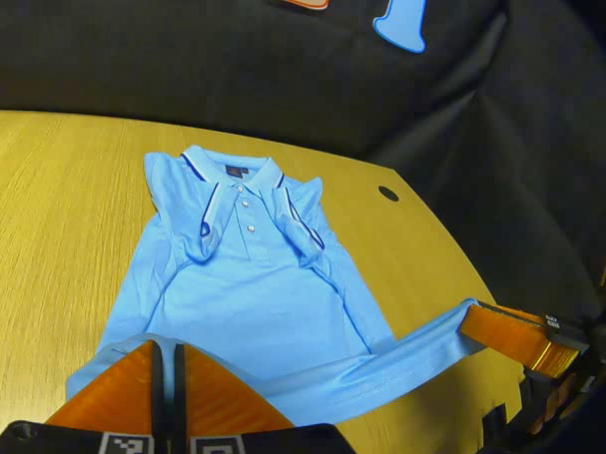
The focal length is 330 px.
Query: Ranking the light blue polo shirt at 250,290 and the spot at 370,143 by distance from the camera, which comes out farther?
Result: the spot at 370,143
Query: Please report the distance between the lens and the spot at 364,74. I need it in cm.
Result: 59.2 cm
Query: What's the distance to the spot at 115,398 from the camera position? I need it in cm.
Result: 7.9 cm
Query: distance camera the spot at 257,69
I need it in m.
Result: 0.503 m
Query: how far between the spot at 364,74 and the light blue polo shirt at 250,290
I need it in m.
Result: 0.542 m
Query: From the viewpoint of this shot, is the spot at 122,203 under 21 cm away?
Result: no
